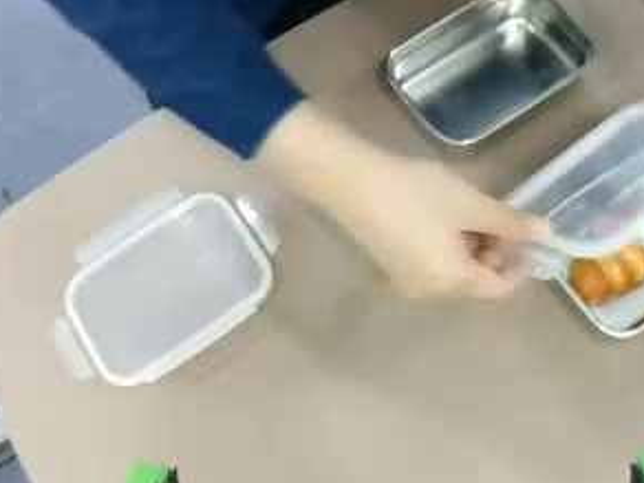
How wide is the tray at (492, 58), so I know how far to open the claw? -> 121 mm.
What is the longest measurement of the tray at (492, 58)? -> 183 mm.
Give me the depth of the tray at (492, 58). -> 802 mm.
